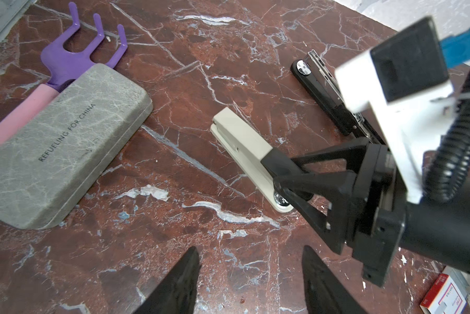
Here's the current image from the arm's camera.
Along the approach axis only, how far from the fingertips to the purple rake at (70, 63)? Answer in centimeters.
18.4 centimeters
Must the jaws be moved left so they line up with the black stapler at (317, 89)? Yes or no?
no
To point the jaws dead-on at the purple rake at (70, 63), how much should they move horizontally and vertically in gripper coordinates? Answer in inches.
left by 8.6 inches and up by 3.4 inches
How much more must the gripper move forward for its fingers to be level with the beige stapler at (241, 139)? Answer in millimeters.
130 millimeters
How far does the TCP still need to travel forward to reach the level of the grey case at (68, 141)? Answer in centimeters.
10.1 centimeters
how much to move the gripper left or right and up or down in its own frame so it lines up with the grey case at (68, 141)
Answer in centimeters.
left by 17.6 centimeters and up by 2.3 centimeters
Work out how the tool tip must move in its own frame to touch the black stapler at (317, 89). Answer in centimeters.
right by 12.4 centimeters, up by 4.7 centimeters and forward by 26.3 centimeters
